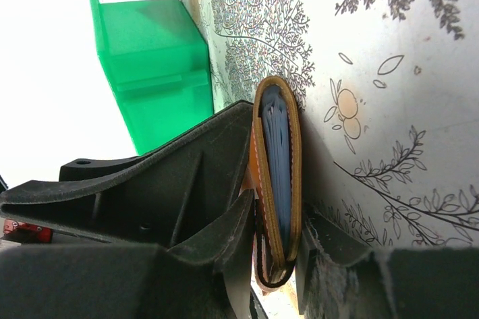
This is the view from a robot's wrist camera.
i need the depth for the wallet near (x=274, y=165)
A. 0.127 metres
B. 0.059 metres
A. 0.127 metres
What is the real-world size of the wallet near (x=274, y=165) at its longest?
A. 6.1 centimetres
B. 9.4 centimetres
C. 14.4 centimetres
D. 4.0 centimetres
B. 9.4 centimetres
